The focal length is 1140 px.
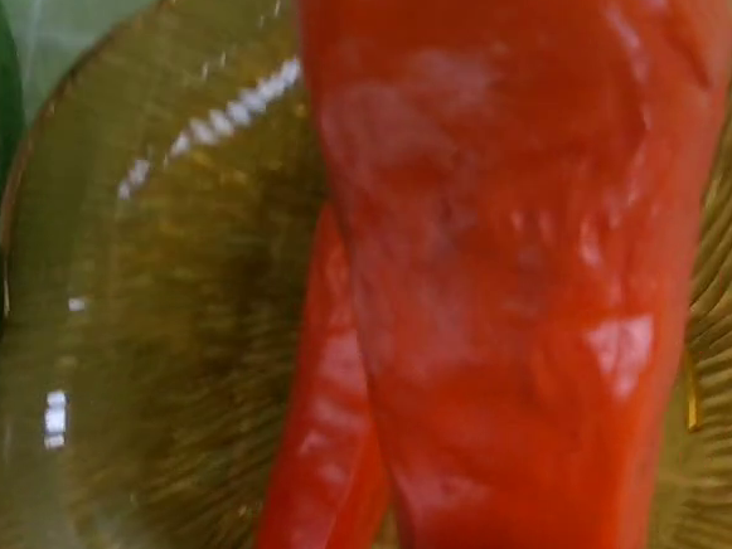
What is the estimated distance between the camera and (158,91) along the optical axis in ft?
0.93

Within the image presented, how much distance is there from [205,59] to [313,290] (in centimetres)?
6.4

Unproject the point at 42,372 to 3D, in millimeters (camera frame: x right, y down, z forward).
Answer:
(-81, 25, 298)

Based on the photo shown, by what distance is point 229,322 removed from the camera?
299mm

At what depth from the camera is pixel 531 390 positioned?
97 millimetres

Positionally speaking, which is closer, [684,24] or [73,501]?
[684,24]

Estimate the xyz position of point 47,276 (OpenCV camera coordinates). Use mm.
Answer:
(-79, 1, 295)

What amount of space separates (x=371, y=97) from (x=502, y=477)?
35 mm

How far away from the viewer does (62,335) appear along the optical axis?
29.8 centimetres

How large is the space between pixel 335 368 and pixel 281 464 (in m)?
0.03

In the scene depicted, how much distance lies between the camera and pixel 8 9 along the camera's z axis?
1.142ft

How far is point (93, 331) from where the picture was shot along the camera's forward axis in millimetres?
300

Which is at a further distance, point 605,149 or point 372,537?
point 372,537

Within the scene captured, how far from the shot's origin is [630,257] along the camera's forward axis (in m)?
0.09

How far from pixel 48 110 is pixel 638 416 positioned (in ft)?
0.72

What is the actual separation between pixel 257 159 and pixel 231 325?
0.143 feet

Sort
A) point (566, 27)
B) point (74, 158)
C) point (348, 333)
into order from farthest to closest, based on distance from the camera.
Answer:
point (74, 158) > point (348, 333) > point (566, 27)

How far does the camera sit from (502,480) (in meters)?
0.10

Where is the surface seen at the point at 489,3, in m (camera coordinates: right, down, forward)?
(0.010, -0.021, 0.090)

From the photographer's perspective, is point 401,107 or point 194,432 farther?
point 194,432

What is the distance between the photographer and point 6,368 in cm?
29.7

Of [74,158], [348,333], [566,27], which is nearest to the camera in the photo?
[566,27]
